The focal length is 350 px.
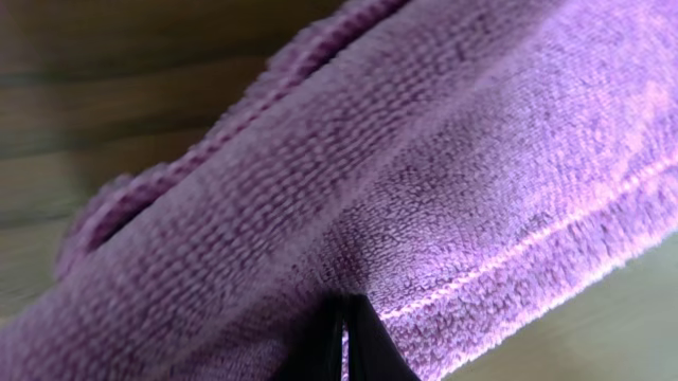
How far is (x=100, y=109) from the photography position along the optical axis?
6.0 cm

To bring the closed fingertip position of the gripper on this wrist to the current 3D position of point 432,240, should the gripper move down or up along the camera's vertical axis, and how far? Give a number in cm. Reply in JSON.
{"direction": "up", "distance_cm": 2.2}

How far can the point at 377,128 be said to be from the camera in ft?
0.212

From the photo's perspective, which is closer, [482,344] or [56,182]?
[56,182]

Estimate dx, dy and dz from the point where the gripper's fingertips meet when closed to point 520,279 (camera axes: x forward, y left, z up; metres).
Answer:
(0.002, -0.052, 0.008)

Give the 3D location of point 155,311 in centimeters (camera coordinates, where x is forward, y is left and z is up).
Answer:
(6.0, 3.3, -2.1)

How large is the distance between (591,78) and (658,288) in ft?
0.372

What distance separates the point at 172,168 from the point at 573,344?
16.0 cm

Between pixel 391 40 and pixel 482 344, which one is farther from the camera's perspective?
pixel 482 344

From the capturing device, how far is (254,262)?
0.214ft

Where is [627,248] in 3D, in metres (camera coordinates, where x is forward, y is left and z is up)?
(0.103, -0.087, -0.017)

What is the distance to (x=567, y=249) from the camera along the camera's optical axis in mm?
99

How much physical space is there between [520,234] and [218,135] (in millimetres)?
79

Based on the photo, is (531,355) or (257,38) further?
(531,355)

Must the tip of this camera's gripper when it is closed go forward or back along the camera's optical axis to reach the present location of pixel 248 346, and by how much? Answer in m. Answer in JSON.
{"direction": "back", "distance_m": 0.018}

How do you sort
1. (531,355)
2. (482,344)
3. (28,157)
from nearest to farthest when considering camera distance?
(28,157) < (482,344) < (531,355)

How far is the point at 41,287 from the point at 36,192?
0.022m

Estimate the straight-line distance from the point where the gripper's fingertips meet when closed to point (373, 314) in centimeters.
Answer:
1.9

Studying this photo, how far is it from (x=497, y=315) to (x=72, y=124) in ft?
0.363

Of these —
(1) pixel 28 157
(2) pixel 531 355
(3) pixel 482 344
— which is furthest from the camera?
(2) pixel 531 355

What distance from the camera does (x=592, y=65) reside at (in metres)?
0.079

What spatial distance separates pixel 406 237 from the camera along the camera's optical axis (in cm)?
8.0

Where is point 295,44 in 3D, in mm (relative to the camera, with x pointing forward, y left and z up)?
(62, 8, 26)

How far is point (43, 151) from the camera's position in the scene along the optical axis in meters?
0.060

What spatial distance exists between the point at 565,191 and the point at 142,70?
10.2 centimetres

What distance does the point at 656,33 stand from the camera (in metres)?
0.085

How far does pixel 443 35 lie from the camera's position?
63 millimetres
